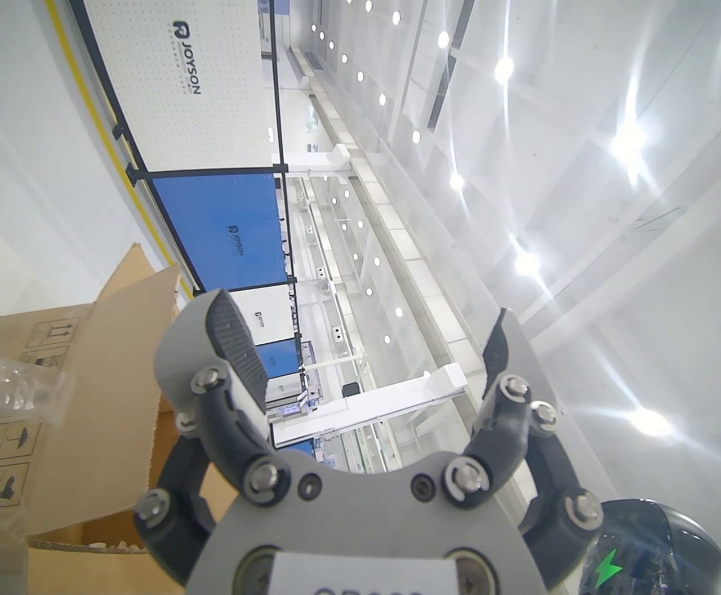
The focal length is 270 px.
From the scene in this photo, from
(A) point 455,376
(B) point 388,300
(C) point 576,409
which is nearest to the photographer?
(C) point 576,409

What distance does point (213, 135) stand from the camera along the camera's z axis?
74.36 inches

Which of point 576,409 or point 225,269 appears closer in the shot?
point 225,269

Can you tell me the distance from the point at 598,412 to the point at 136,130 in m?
6.102

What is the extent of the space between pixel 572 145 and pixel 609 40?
4.160 feet

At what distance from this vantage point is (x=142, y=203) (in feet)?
6.646

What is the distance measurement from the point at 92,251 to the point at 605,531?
2262 mm

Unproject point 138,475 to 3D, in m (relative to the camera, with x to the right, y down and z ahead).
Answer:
(-0.147, 0.115, 0.162)

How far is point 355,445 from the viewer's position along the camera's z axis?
7.183 metres

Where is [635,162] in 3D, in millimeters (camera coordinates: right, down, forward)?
(3235, -1634, 2975)

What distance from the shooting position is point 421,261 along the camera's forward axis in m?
6.664

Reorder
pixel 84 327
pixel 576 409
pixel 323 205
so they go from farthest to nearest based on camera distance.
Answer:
pixel 323 205, pixel 576 409, pixel 84 327

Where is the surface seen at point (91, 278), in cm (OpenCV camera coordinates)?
(-151.0, -10.3, 138.6)

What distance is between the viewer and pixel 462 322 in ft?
19.543

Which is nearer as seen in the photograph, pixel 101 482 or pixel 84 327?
pixel 101 482

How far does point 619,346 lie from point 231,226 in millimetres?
4969

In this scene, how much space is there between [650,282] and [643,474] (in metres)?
2.618

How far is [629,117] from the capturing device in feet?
9.468

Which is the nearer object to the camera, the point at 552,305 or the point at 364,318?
the point at 552,305

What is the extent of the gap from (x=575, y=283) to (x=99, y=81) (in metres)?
5.570

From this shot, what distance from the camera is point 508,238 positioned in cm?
472.4

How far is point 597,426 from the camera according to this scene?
379.2cm

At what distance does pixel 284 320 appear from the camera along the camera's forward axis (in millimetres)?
3824
